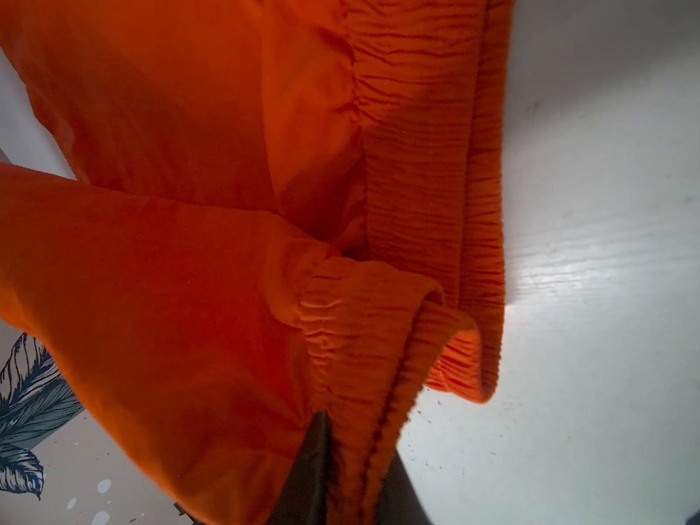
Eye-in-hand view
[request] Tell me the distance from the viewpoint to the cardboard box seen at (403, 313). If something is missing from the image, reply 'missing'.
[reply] missing
